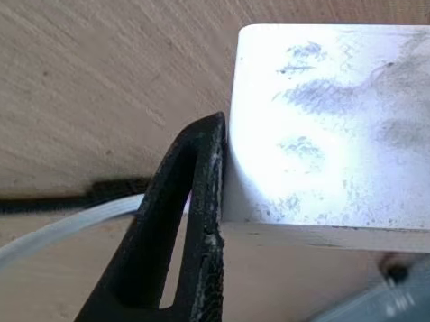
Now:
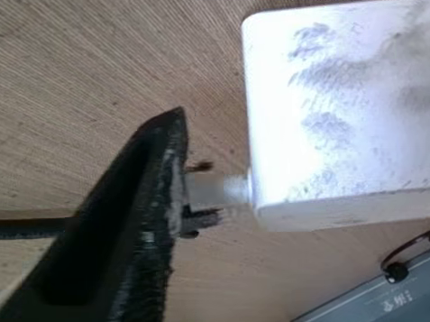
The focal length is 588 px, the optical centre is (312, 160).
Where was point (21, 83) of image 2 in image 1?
out of view
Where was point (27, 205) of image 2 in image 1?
out of view
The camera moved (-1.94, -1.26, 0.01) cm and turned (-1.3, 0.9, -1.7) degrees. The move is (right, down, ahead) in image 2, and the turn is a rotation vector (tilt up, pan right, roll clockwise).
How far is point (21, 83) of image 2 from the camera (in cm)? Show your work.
Same point in image 1: out of view, so can't triangulate
Estimated depth ≈ 11.7 cm
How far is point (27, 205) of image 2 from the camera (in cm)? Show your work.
Same point in image 1: out of view, so can't triangulate
Estimated depth ≈ 16.3 cm
